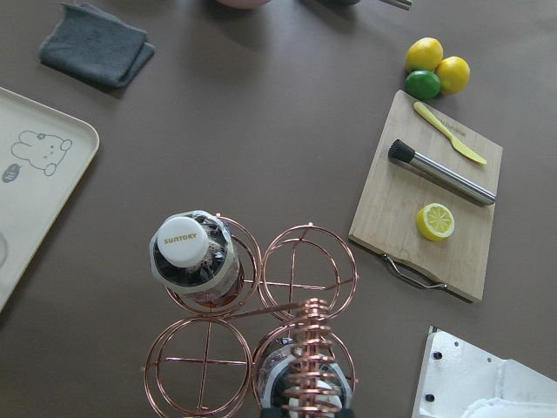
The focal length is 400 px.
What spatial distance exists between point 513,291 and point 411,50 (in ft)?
1.575

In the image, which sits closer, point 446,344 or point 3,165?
point 3,165

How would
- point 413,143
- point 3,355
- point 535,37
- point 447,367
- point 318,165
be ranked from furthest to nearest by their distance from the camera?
1. point 535,37
2. point 413,143
3. point 318,165
4. point 447,367
5. point 3,355

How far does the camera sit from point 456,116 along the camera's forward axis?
805mm

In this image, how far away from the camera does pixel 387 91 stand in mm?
773

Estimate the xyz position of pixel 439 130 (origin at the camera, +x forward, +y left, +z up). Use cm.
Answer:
(75.9, -30.0, 15.2)

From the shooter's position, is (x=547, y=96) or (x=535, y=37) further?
(x=535, y=37)

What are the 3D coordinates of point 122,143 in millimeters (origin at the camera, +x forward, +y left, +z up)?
(576, 223, 97)

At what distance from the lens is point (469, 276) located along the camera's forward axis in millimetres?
651

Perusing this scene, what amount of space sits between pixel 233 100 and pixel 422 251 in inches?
15.28

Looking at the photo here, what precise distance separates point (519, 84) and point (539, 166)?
0.691ft

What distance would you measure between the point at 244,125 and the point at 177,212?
0.183 metres

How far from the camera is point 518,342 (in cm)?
65.0

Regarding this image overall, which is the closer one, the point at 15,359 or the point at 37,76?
the point at 15,359

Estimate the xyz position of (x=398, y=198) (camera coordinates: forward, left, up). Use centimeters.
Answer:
(67.1, -19.7, 2.2)

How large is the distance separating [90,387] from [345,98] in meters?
0.593

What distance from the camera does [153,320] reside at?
50.3 centimetres

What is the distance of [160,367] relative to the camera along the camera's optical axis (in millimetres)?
485

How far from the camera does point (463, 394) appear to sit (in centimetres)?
56.6

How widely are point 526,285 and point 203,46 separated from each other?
689mm

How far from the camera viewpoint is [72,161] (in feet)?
1.784

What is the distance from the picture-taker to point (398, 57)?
0.817 metres

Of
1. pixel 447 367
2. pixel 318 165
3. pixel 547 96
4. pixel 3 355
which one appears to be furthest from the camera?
pixel 547 96
